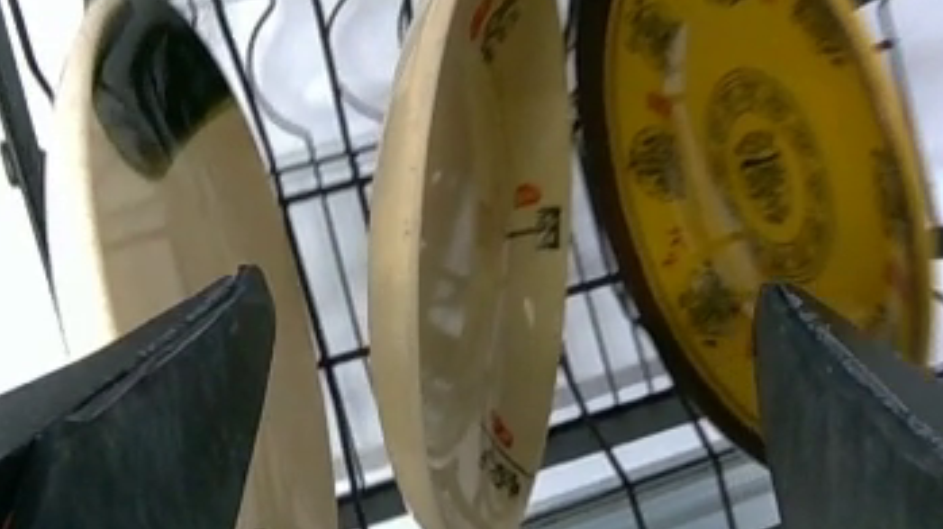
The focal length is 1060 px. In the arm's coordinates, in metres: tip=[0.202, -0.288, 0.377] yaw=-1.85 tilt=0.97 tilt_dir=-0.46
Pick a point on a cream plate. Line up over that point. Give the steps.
Cream plate: pixel (468, 206)
Where the gripper would land: (421, 277)
Offset right in the image ≈ 0.016 m
Offset up in the image ≈ 0.018 m
Image right, in the arm's axes = (cos(yaw), sin(yaw)) = (cos(-1.85), sin(-1.85)) = (-0.276, -0.961)
Image up, in the arm's axes = (-sin(yaw), cos(yaw)) = (0.961, -0.276)
Move = offset right × image right + offset up × image up = 0.016 × (-0.276, -0.961) + 0.018 × (0.961, -0.276) = (0.013, -0.020) m
New position = tip + move = (0.202, -0.288) + (0.013, -0.020) = (0.215, -0.308) m
Length of the move = √(0.013² + (-0.020)²) = 0.024 m
Lined up already (within 0.02 m)? 0.024 ≥ 0.02, so no
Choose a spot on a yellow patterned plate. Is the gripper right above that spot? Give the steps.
Yellow patterned plate: pixel (747, 138)
Where the gripper would land: (421, 277)
Offset right in the image ≈ 0.081 m
Offset up in the image ≈ 0.035 m
Image right, in the arm's axes = (cos(yaw), sin(yaw)) = (cos(-1.85), sin(-1.85)) = (-0.276, -0.961)
Image up, in the arm's axes = (-sin(yaw), cos(yaw)) = (0.961, -0.276)
Move = offset right × image right + offset up × image up = 0.081 × (-0.276, -0.961) + 0.035 × (0.961, -0.276) = (0.011, -0.088) m
New position = tip + move = (0.202, -0.288) + (0.011, -0.088) = (0.213, -0.376) m
Length of the move = √(0.011² + (-0.088)²) = 0.089 m
Lined up (within 0.02 m)? 0.089 ≥ 0.02, so no
